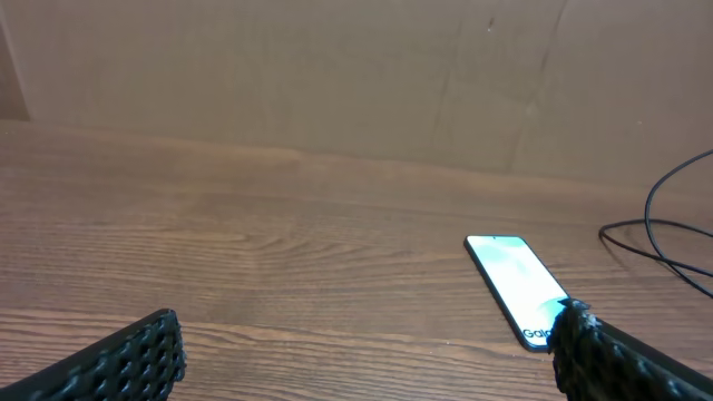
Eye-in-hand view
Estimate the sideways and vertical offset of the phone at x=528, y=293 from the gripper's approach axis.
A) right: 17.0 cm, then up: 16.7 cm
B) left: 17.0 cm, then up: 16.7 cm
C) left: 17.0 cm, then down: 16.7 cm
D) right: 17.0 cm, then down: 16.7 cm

D

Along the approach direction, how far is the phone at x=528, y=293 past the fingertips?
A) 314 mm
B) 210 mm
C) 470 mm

B

